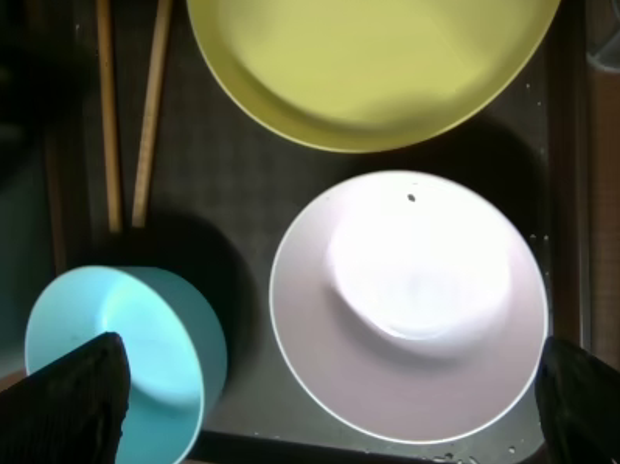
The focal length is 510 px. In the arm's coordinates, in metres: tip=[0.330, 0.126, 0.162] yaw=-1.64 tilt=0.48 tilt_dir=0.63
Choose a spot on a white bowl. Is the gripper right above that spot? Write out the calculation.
White bowl: pixel (409, 304)
Going straight down, the gripper lands at: (433, 243)
Offset right in the picture ≈ -0.012 m
Offset up in the picture ≈ -0.033 m
Picture right, in the arm's axes = (cos(yaw), sin(yaw)) = (cos(-1.64), sin(-1.64)) = (-0.069, -0.998)
Picture up, in the arm's axes = (-sin(yaw), cos(yaw)) = (0.998, -0.069)
Move = offset right × picture right + offset up × picture up = -0.012 × (-0.069, -0.998) + (-0.033) × (0.998, -0.069) = (-0.032, 0.014) m
Goal = tip + move = (0.330, 0.126) + (-0.032, 0.014) = (0.298, 0.140) m
Distance to move = √((-0.032)² + 0.014²) = 0.035 m
Lined up (within 0.02 m)? 0.035 ≥ 0.02, so no
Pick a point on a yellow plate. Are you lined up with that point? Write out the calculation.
Yellow plate: pixel (373, 17)
Going straight down, the gripper lands at: (433, 243)
Offset right in the picture ≈ -0.031 m
Offset up in the picture ≈ 0.113 m
Picture right, in the arm's axes = (cos(yaw), sin(yaw)) = (cos(-1.64), sin(-1.64)) = (-0.069, -0.998)
Picture up, in the arm's axes = (-sin(yaw), cos(yaw)) = (0.998, -0.069)
Move = offset right × picture right + offset up × picture up = -0.031 × (-0.069, -0.998) + 0.113 × (0.998, -0.069) = (0.115, 0.023) m
Goal = tip + move = (0.330, 0.126) + (0.115, 0.023) = (0.445, 0.149) m
Distance to move = √(0.115² + 0.023²) = 0.117 m
Lined up (within 0.02 m)? 0.117 ≥ 0.02, so no
